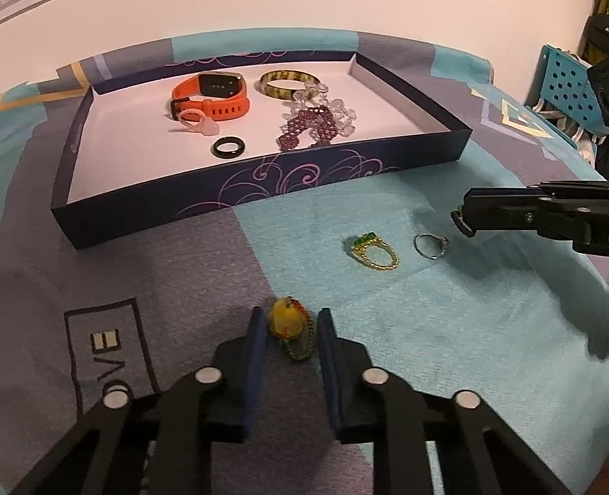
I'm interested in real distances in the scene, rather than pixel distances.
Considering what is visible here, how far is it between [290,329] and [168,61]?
1.072 ft

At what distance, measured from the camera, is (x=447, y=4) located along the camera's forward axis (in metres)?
0.364

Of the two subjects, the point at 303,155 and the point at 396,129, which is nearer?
the point at 303,155

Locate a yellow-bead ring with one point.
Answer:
(287, 324)

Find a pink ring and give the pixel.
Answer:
(193, 119)

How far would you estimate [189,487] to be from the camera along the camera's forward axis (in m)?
0.042

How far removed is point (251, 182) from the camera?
16.0 centimetres

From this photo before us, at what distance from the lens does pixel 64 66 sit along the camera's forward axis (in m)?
0.220

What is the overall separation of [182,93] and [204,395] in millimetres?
256

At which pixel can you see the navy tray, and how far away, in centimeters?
(262,184), 16.5 centimeters

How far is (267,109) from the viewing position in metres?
0.242

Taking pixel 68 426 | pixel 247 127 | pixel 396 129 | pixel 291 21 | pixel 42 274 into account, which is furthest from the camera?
pixel 291 21

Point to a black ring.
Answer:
(229, 147)

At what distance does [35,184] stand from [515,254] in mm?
352

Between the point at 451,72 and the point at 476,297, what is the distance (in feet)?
1.668

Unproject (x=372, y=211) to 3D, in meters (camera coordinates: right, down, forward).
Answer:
(0.041, -0.022, 0.181)

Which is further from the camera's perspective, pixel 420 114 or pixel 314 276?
pixel 420 114

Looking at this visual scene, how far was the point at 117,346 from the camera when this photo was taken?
110mm

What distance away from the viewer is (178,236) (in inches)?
5.96

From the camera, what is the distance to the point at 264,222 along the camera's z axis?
0.542ft

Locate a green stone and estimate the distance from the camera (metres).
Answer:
(372,254), 0.160 metres

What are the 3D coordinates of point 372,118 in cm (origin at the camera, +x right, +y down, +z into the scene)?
(6.4, -11.7, 25.7)

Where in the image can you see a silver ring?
(431,246)
